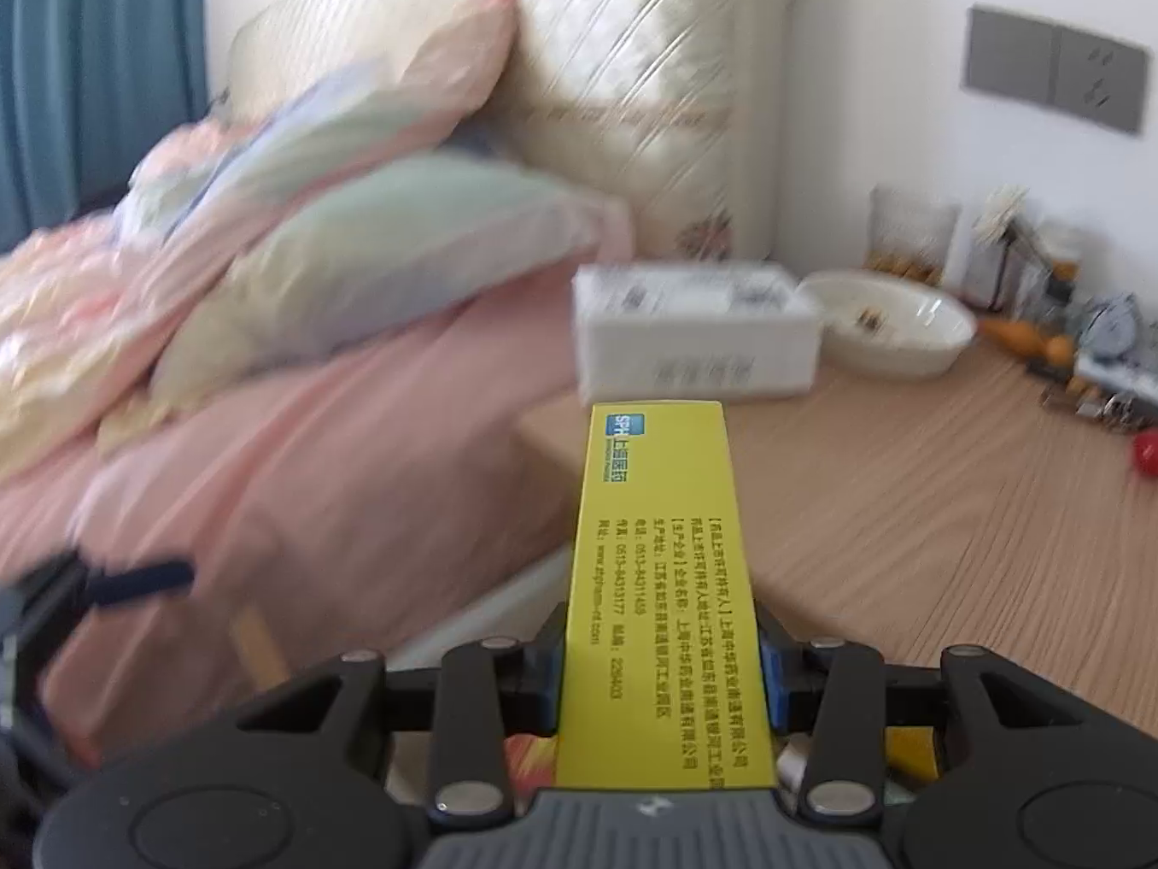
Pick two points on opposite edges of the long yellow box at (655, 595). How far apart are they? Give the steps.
Physical span ≈ 3.5 cm
Endpoints: (570, 595), (752, 595)
Span in the image = 752 - 570 = 182 px
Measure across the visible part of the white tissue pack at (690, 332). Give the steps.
Physical span ≈ 13.6 cm
Endpoints: (574, 334), (822, 330)
Span in the image = √((822 - 574)² + (334 - 330)²) = 248 px
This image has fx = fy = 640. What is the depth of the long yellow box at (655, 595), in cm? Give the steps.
Distance = focal length · physical span / span in the image = 640 · 3.5 / 182 = 12.3 cm
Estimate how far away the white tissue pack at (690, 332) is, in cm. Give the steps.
Distance = focal length · physical span / span in the image = 640 · 13.6 / 248 = 35.1 cm
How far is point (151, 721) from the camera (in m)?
0.27
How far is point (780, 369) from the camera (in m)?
0.35
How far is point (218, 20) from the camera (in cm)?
157.1
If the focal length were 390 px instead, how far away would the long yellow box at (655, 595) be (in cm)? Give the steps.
Distance = focal length · physical span / span in the image = 390 · 3.5 / 182 = 7.5 cm
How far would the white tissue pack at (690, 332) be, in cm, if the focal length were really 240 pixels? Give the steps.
Distance = focal length · physical span / span in the image = 240 · 13.6 / 248 = 13.2 cm
